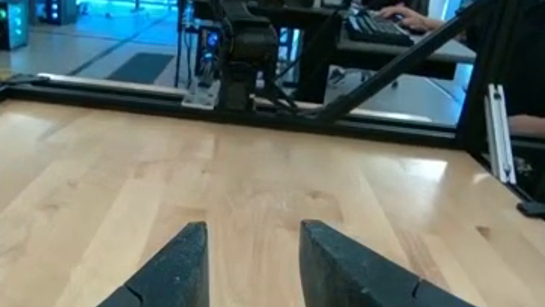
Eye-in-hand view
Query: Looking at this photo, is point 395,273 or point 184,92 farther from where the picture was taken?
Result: Point 184,92
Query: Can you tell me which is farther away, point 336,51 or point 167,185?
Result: Point 336,51
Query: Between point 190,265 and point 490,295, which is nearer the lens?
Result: Point 190,265
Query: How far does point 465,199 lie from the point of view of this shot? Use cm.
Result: Approx. 60.9 centimetres
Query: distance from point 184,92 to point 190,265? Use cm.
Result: Approx. 77.6 centimetres
